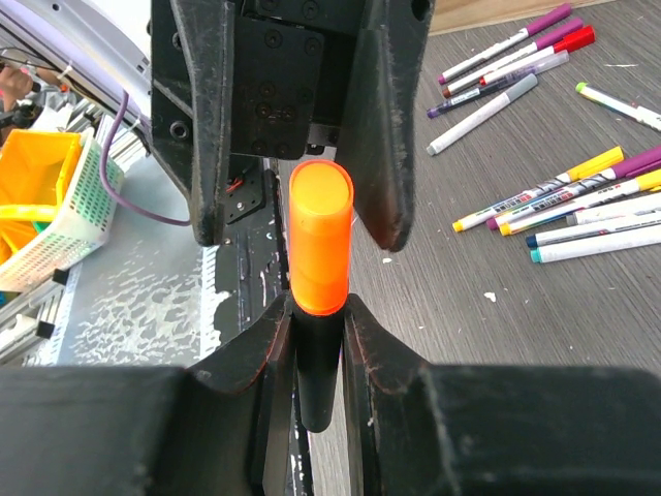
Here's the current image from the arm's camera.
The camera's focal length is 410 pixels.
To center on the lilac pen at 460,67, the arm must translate right.
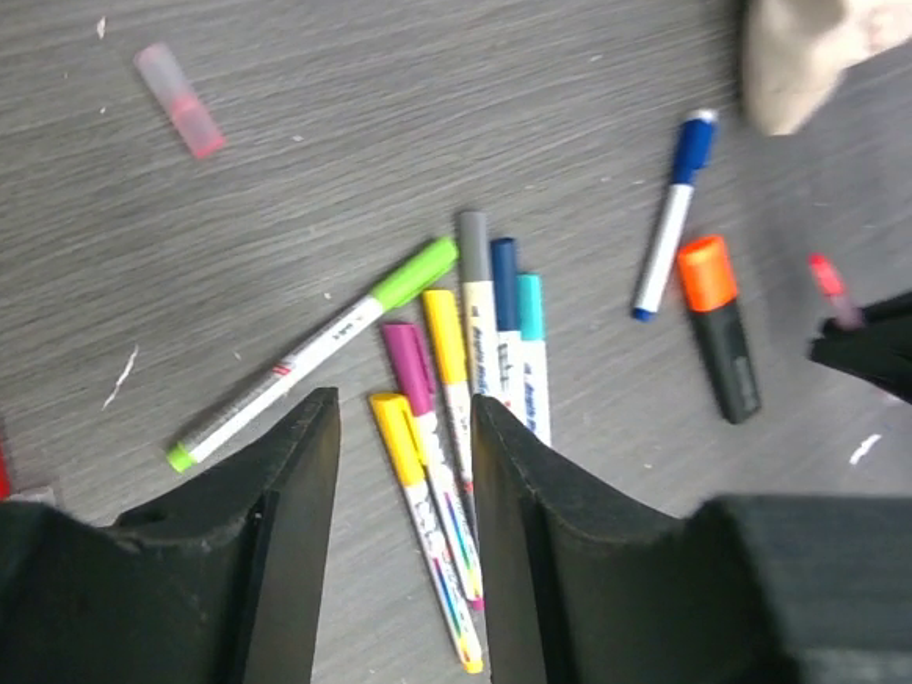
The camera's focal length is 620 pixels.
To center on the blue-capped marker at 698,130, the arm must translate right.
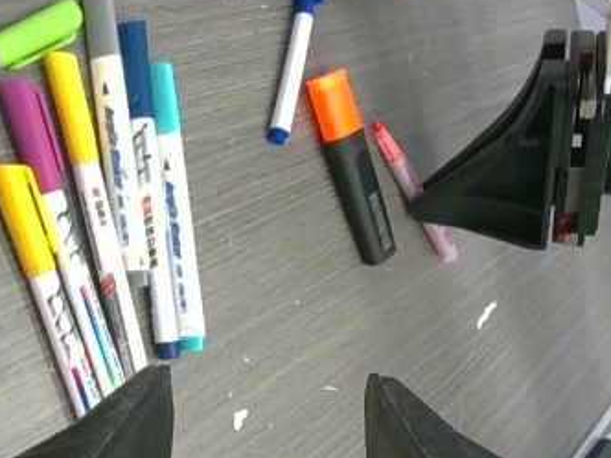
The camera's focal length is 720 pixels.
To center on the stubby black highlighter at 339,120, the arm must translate right.
